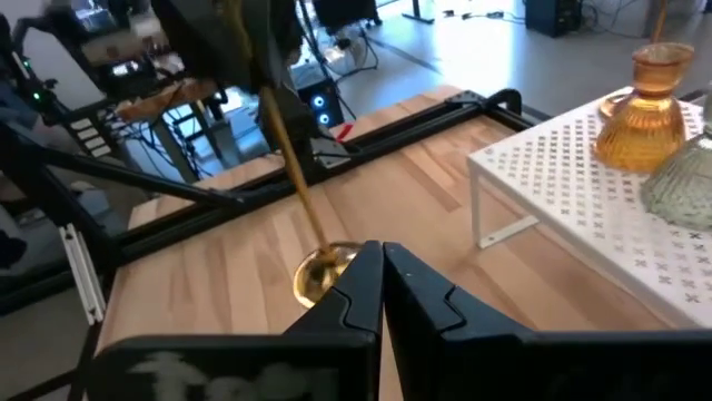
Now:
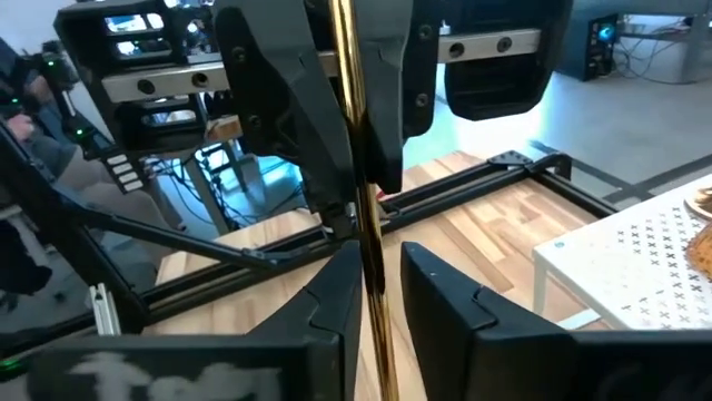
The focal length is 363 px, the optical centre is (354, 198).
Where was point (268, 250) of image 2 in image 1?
[235, 190]
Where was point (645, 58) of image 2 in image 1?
[612, 13]
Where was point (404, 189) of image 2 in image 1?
[365, 131]
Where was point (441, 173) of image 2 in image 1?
[400, 114]
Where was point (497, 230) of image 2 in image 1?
[450, 160]
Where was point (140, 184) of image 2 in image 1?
[108, 149]
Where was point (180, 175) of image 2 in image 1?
[150, 140]
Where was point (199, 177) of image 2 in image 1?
[170, 141]
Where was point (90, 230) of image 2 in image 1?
[54, 170]
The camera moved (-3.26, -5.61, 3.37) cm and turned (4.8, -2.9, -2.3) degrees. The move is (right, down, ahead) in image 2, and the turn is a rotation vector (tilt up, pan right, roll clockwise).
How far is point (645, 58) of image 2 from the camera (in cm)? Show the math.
Same point in image 1: (612, 13)
Lens distortion: small
With the camera's turn undone = (612, 13) rotated by (-4.8, 2.9, 2.3) degrees = (637, 54)
Disparity in x = 637 − 645 = -8 px, too small to triangulate
Depth ≈ 291.6 cm
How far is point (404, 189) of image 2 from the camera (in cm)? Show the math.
Same point in image 1: (365, 131)
Lens distortion: small
With the camera's turn undone = (365, 131) rotated by (-4.8, 2.9, 2.3) degrees = (385, 163)
Disparity in y = 163 − 189 = -26 px
Pixels from centre = 163 − 198 = -35 px
Depth = (focal length × move down − pixels from centre × move ahead) / disparity = (363 × (-5.61) − (-35) × 3.37) / (-26) = (-2036.43 − (-117.95)) / (-26) = -1918.48 / (-26) = 73.8 cm
